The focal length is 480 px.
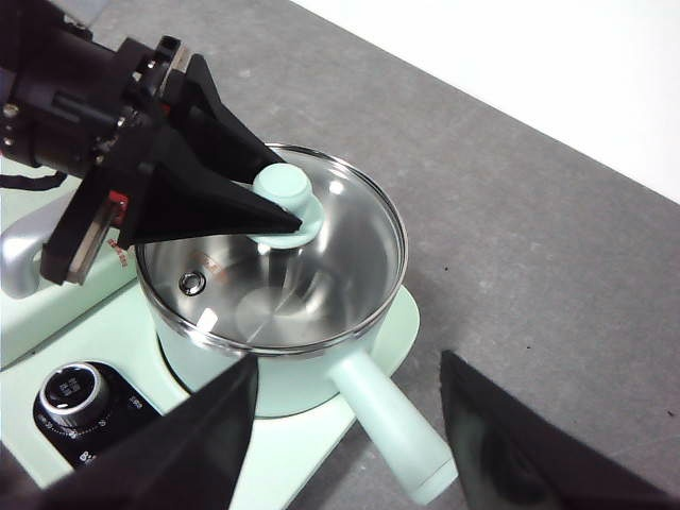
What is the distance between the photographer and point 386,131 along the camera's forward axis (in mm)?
601

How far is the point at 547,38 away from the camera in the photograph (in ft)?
1.91

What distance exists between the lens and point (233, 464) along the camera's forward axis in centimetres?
10.2

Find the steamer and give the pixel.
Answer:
(266, 388)

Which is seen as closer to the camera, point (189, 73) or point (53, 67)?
point (53, 67)

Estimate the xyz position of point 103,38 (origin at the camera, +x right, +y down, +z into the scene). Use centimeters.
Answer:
(-32.5, -28.5, 63.9)

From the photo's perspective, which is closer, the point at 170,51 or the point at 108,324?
the point at 170,51

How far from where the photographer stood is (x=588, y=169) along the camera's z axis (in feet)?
1.99

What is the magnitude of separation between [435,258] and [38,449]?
353mm

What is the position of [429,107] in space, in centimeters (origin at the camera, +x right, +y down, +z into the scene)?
(10.9, -19.6, 64.6)

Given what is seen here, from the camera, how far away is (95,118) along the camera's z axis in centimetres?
19.6

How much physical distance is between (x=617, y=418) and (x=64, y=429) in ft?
1.34

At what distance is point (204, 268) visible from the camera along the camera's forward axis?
0.30 m

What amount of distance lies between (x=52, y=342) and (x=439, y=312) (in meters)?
0.30

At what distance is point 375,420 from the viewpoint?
0.25 metres

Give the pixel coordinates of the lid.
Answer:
[328, 266]

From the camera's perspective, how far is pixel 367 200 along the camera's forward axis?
0.32 metres

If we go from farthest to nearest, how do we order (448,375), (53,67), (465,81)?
1. (465,81)
2. (53,67)
3. (448,375)

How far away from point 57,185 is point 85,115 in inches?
3.27
